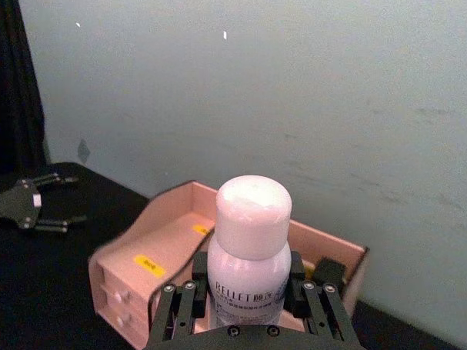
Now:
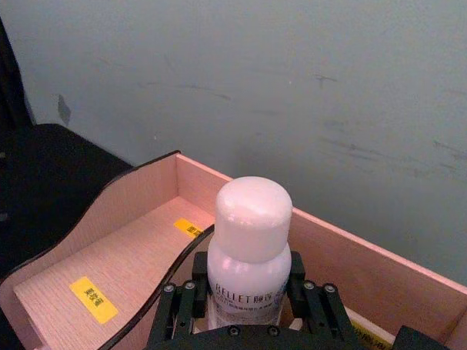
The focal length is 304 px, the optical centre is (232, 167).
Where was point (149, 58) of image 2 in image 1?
[168, 117]
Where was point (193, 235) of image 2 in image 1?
[205, 233]
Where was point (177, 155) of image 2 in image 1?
[193, 183]
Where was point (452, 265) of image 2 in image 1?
[367, 251]
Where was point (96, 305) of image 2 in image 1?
[152, 268]
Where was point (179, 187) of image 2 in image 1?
[194, 205]
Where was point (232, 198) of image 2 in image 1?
moved
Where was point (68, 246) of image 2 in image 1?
[127, 237]
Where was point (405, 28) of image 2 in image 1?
[328, 113]
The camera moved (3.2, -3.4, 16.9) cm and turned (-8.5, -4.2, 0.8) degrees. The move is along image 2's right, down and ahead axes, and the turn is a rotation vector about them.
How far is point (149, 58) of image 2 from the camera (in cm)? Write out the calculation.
In image 1: (168, 117)
Lens distortion: small
With the camera's turn undone = (168, 117) rotated by (8.5, 4.2, -0.8) degrees = (188, 71)
Parallax in x = 188 - 149 = 39 px
Pixels from centre = 188 - 232 = -44 px
Depth = (focal length * move right - pixels from centre * move ahead) / parallax = (304 * 3.2 - (-44) * 16.9) / 39 = (972.8 - (-743.6)) / 39 = 1716.4 / 39 = 44.0 cm
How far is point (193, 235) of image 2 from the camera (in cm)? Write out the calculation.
In image 1: (205, 233)
Lens distortion: small
With the camera's turn undone = (205, 233) rotated by (8.5, 4.2, -0.8) degrees = (228, 187)
Parallax in y = 187 - 235 = -48 px
Pixels from centre = 187 - 167 = 20 px
Depth = (focal length * move down - pixels from centre * move ahead) / parallax = (304 * (-3.4) - 20 * 16.9) / (-48) = (-1033.6 - 338) / (-48) = -1371.6 / (-48) = 28.6 cm
